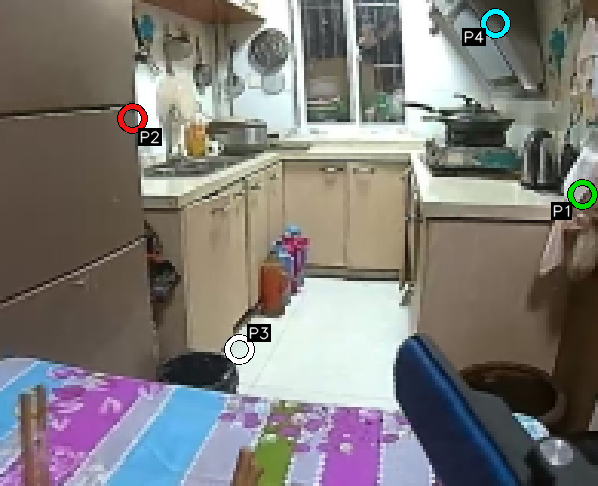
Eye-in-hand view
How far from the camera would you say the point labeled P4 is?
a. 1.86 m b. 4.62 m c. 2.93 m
a.
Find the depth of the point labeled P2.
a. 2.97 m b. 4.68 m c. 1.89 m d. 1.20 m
d.
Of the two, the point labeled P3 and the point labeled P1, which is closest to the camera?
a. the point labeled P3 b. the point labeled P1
b.
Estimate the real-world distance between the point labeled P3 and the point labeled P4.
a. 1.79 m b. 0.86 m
a.
